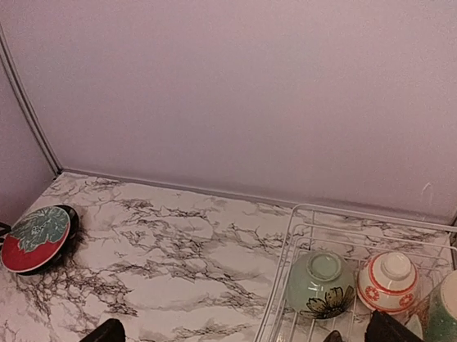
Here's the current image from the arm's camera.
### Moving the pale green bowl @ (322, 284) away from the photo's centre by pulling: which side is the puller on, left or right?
right

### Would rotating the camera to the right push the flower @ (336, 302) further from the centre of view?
no

